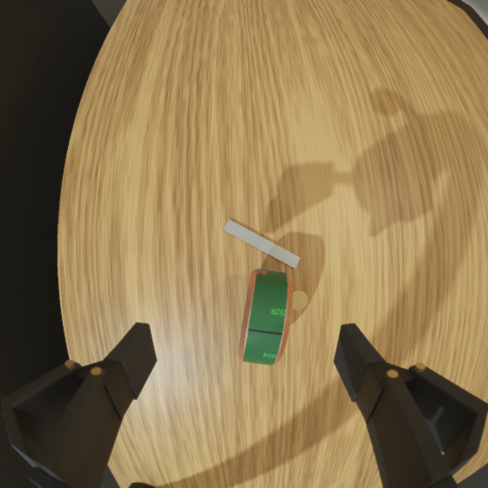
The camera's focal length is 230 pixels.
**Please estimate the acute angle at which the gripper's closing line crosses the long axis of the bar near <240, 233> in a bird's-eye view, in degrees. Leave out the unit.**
29

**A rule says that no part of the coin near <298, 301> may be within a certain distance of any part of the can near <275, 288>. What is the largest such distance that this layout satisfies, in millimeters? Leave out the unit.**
8

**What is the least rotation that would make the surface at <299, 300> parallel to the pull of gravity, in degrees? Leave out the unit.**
90

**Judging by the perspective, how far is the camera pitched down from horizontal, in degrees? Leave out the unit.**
85

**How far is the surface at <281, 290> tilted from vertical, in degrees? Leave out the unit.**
45

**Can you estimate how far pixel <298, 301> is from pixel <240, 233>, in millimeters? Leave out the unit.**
95

